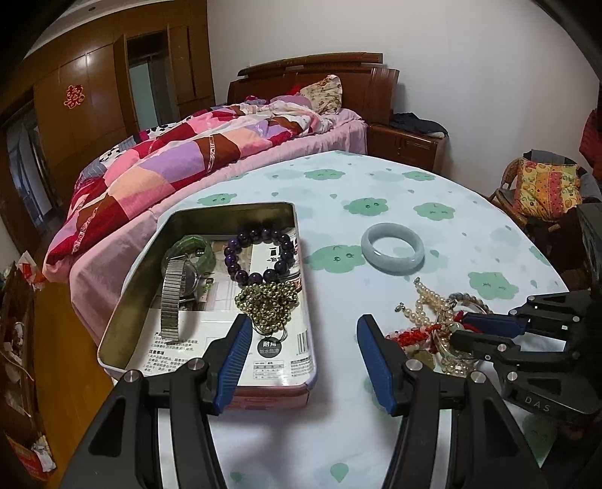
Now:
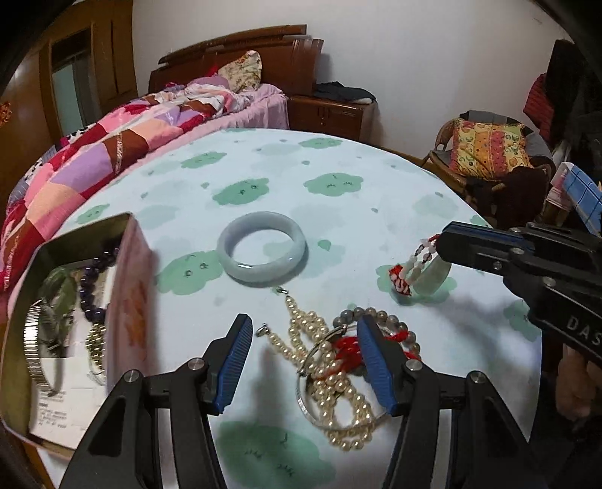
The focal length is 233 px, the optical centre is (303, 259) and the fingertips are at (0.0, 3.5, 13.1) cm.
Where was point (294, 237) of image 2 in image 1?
[417, 245]
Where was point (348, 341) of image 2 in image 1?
[459, 313]
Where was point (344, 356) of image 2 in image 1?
[457, 318]
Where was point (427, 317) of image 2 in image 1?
[503, 307]
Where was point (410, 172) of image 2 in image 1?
[486, 208]
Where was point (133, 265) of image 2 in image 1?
[299, 245]
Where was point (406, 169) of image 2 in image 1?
[484, 205]
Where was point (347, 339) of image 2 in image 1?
[459, 311]
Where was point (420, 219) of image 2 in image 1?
[496, 244]
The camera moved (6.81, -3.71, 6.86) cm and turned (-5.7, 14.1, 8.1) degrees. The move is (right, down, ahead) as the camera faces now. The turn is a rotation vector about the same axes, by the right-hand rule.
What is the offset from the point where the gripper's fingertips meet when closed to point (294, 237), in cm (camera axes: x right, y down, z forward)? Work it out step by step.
Same point in image 1: (417, 245)
Lens distortion: too large to triangulate
Depth ≈ 18.9 cm
Right of the camera = (x - centre x) · depth / focal length = (294 - 303) · 18.9 / 233 = -0.7 cm
Down from the camera = (y - centre y) · depth / focal length = (237 - 259) · 18.9 / 233 = -1.8 cm
From the fingertips = (right, down, depth) - fingertips = (-0.7, -1.8, 18.9) - (0.0, 3.5, 13.1) = (-0.7, -5.3, 5.8) cm
Is that point where the fingertips would close? no
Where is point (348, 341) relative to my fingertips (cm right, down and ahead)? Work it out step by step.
Same point in image 1: (459, 313)
Lens distortion: large, but it mostly cancels out here
Without the rotation = (459, 313) rotated by (5.7, -14.1, -8.1) degrees = (389, 268)
Disparity in y = 268 - 341 = -73 px
Pixels from centre = 268 - 259 = 9 px
Depth = (focal length · move down - pixels from centre · move ahead) / disparity = (233 · (-3.71) - 9 · 6.86) / (-73) = (-864.43 - 61.74) / (-73) = -926.17 / (-73) = 12.7 cm
Right of the camera ≈ 2.6 cm
Down from the camera ≈ 4.7 cm
From the fingertips = (right, down, depth) - fingertips = (2.6, 4.7, 12.7) - (0.0, 3.5, 13.1) = (2.6, 1.2, -0.4) cm
Is that point where the fingertips would close? maybe
